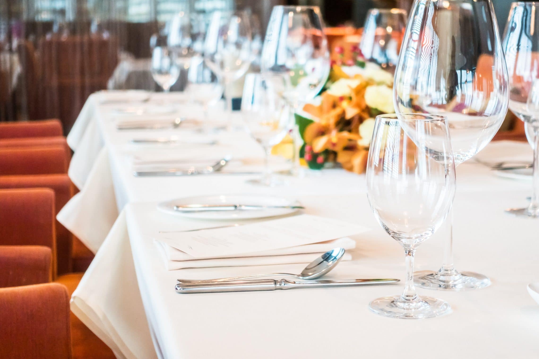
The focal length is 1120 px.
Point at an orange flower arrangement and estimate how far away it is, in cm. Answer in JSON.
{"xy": [345, 117], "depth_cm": 151.1}
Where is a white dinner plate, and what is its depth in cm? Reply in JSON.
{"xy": [230, 201], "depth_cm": 123.6}
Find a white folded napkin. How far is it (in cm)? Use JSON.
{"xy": [255, 257], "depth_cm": 101.1}
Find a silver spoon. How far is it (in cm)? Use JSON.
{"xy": [305, 274], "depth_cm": 95.7}
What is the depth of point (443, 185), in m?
0.854
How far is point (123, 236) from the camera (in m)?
1.164
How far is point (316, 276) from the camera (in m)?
0.957
